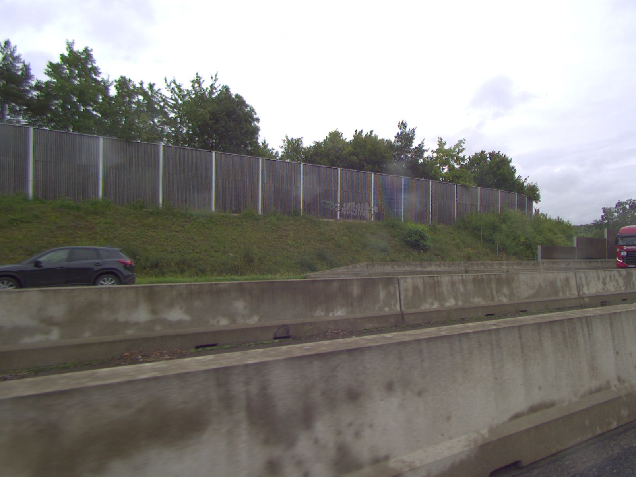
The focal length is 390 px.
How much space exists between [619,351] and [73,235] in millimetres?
27699

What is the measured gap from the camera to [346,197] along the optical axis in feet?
127

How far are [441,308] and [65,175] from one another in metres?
29.2

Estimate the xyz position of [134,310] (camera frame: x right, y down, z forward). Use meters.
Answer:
(-2.41, 0.92, 5.30)

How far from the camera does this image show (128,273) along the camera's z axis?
1388 centimetres

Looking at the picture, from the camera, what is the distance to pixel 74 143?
28.5 meters

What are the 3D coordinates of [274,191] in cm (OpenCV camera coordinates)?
(-387, -404, 3541)

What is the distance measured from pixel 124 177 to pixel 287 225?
12.7 meters

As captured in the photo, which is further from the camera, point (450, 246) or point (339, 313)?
point (450, 246)

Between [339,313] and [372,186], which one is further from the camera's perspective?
[372,186]

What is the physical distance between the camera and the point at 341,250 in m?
32.2

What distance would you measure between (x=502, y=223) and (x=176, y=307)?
41354mm

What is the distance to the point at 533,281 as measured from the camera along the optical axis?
9334mm

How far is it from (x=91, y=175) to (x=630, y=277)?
3167 cm

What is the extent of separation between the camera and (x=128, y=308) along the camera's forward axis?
17.4 ft

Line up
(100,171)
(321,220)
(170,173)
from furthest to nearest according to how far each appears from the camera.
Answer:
(321,220), (170,173), (100,171)

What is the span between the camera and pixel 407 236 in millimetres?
36050

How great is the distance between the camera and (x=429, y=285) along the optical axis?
7.78 metres

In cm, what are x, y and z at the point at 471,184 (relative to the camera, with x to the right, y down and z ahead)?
(1880, -640, 4709)

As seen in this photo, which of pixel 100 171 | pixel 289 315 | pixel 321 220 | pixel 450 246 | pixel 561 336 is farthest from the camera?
pixel 450 246

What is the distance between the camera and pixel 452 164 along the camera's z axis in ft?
164

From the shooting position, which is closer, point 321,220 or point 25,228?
point 25,228

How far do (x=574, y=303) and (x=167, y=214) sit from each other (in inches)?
1046
